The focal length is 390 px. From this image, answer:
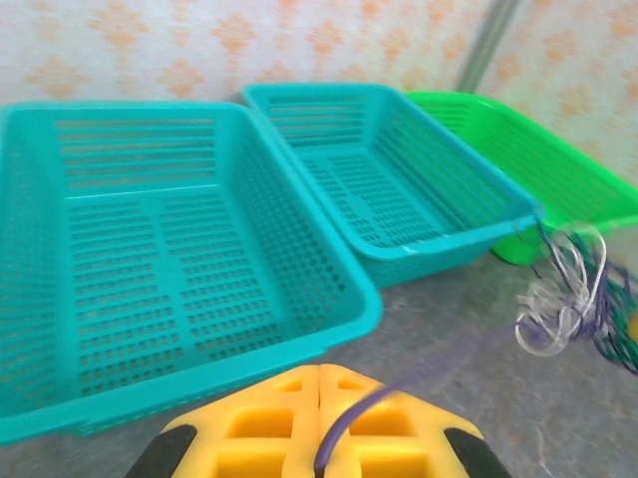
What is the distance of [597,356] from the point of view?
17.54 inches

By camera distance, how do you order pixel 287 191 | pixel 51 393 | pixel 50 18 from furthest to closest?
pixel 50 18, pixel 287 191, pixel 51 393

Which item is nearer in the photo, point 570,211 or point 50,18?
point 50,18

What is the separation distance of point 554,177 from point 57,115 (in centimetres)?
72.2

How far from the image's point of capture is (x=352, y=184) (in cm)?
59.1

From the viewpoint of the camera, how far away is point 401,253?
1.121 ft

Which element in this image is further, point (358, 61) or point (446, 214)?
point (358, 61)

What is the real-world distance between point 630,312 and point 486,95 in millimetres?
623

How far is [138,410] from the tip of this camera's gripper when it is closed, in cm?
15.6

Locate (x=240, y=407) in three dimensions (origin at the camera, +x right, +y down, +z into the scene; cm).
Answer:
(-1.3, 3.1, 7.1)

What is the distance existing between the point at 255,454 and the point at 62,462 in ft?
0.954

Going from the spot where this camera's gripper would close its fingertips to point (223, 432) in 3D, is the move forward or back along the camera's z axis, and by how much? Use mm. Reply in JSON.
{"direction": "back", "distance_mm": 30}

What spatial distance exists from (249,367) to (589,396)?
37.4 centimetres

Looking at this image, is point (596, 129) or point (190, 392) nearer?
point (190, 392)

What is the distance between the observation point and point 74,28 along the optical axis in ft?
1.419

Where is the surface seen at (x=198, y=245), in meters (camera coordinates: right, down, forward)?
(-0.128, 0.006, 0.436)

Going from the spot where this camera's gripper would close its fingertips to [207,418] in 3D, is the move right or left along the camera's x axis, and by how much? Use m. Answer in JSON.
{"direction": "left", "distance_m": 0.019}

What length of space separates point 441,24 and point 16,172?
66.8 centimetres

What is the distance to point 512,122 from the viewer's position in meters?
0.721

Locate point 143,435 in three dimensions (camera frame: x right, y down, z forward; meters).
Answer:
(-0.127, 0.146, 0.289)

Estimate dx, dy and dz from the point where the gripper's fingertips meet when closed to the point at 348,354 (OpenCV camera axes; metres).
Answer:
(0.032, 0.076, 0.286)

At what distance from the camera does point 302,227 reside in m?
0.367

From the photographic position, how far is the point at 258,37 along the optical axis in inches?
21.27

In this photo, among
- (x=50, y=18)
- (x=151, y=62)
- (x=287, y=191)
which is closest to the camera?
(x=287, y=191)

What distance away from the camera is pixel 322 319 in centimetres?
34.3

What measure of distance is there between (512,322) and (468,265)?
3.60 inches

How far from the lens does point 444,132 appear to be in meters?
0.547
